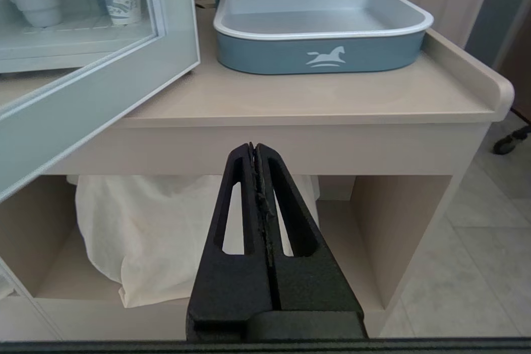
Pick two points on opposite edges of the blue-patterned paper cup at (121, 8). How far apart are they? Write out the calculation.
Actual size ≈ 5.7 cm
Edge pixels: (107, 8), (141, 8)
Size in the image = 141 - 107 = 34 px
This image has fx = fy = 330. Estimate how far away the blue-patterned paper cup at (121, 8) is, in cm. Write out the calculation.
Depth = focal length × actual size / size in the image = 330 × 5.7 / 34 = 55.3 cm
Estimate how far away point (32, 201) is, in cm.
77.2
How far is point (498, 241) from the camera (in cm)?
129.6
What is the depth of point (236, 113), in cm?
41.9
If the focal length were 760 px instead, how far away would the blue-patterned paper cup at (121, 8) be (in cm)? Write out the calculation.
Depth = focal length × actual size / size in the image = 760 × 5.7 / 34 = 127.4 cm
